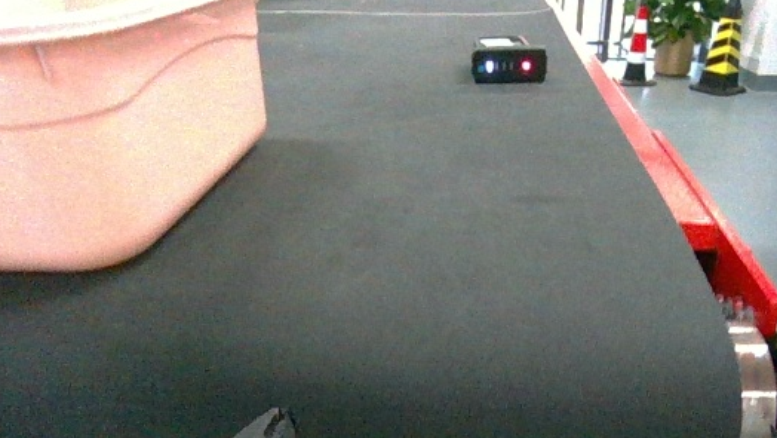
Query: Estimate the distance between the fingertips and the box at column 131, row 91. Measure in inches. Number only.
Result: 12.9
